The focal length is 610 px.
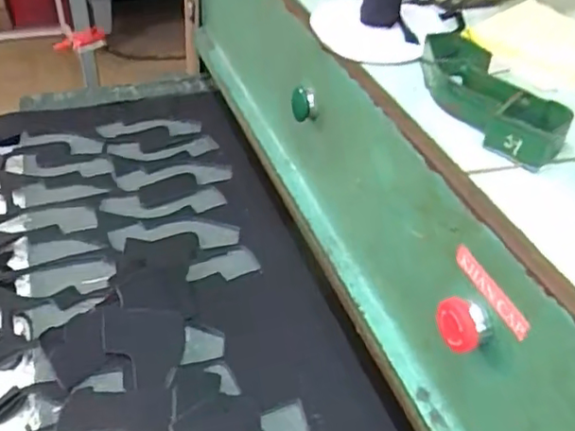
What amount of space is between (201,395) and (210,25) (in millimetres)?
623

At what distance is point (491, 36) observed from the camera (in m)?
0.606

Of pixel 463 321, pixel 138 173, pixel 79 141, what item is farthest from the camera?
pixel 79 141

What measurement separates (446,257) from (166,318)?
35.9cm

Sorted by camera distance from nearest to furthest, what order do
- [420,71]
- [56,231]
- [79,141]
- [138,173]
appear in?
[420,71], [56,231], [138,173], [79,141]

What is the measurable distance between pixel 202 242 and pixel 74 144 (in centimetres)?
35.8

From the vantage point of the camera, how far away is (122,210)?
2.852 ft

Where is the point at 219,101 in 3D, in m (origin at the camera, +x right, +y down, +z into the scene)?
(-0.121, -0.203, 1.076)

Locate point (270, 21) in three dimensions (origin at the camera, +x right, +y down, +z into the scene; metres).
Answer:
(-0.022, -0.261, 0.810)

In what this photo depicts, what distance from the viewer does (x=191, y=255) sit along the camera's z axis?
2.591ft

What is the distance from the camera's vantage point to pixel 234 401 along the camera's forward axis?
62.2 cm

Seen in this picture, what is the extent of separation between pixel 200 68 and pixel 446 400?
788mm

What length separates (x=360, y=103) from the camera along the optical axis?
563mm

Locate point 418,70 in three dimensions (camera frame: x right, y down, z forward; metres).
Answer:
(0.121, -0.135, 0.567)

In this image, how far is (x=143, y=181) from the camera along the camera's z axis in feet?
2.972

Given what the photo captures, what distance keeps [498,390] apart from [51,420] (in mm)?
433

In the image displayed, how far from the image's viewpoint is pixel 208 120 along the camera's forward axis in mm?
1040

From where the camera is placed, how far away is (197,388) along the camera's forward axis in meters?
0.635

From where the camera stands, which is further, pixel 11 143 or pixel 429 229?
pixel 11 143

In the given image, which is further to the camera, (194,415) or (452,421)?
(194,415)

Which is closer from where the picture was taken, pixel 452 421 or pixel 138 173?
pixel 452 421

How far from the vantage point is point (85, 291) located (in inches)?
29.35

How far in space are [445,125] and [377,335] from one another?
0.210 meters
